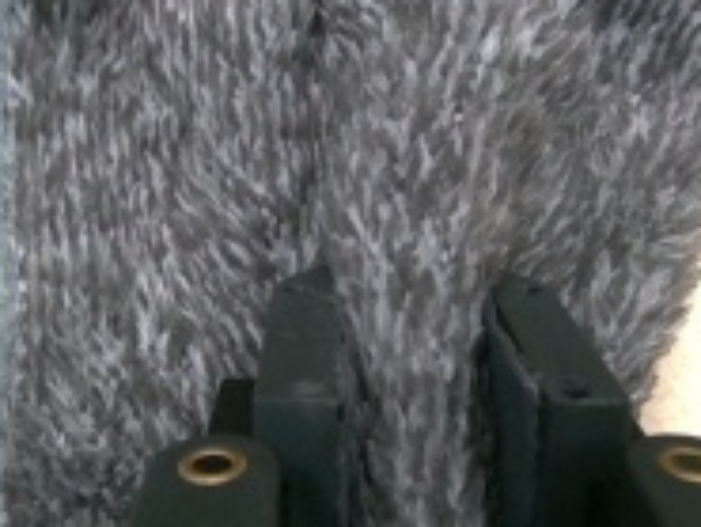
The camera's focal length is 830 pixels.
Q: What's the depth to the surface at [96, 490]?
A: 9 centimetres
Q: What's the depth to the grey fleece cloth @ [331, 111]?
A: 12 centimetres
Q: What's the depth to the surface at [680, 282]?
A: 11 centimetres
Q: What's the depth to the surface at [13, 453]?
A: 9 centimetres
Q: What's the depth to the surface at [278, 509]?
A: 7 centimetres
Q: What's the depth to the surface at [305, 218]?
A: 11 centimetres
